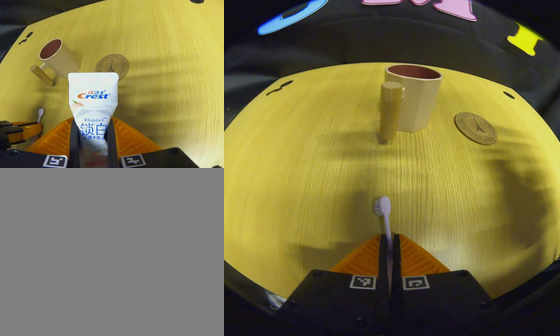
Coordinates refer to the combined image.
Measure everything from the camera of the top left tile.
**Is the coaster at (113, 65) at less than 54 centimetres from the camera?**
Yes

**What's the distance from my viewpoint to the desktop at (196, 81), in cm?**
Roughly 24.6 centimetres.

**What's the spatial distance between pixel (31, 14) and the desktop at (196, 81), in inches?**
Somewhere around 32.5 inches.

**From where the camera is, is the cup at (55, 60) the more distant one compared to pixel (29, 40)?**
No

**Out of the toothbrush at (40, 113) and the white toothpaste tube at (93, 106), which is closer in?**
It's the white toothpaste tube.

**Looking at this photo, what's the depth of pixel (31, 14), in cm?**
I'd estimate 59.7 centimetres.

